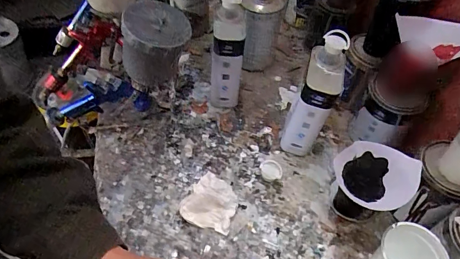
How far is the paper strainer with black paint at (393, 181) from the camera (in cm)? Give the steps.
Endpoints: (333, 168), (421, 168)
Physical size: about 14.0 cm
Size in the image = 421 - 333 = 88 px
Focal length: about 350 px
Distance from the camera = focal length * physical size / size in the image = 350 * 14.0 / 88 = 55.7 cm
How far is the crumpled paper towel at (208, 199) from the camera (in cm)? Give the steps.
Endpoints: (213, 173), (195, 225)
Physical size: about 9.3 cm
Size in the image = sqrt((213 - 195)^2 + (225 - 173)^2) = 55 px
Distance from the camera = focal length * physical size / size in the image = 350 * 9.3 / 55 = 59.2 cm
